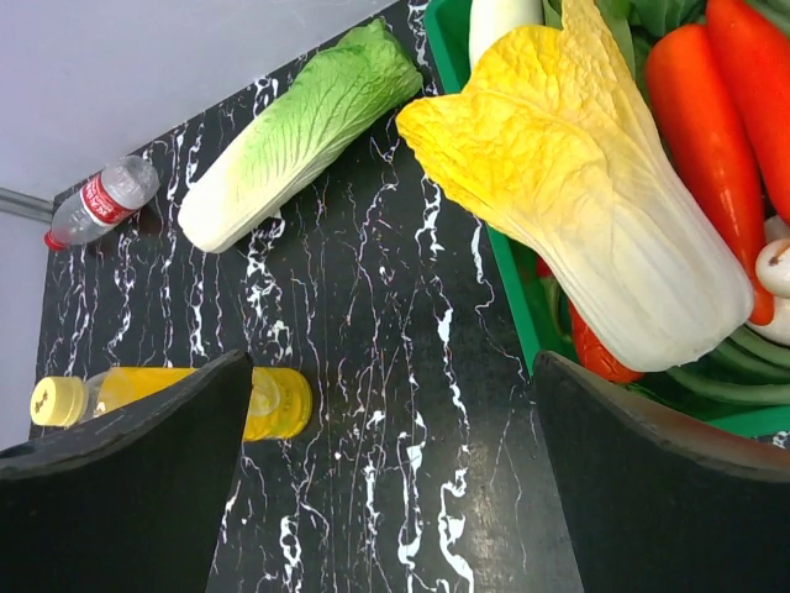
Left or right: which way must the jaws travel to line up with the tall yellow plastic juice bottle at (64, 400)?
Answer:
left
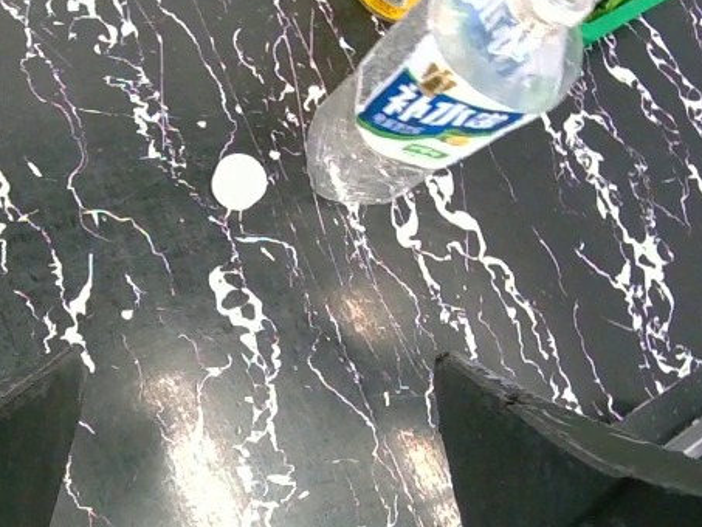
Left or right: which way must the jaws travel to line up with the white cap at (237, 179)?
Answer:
left
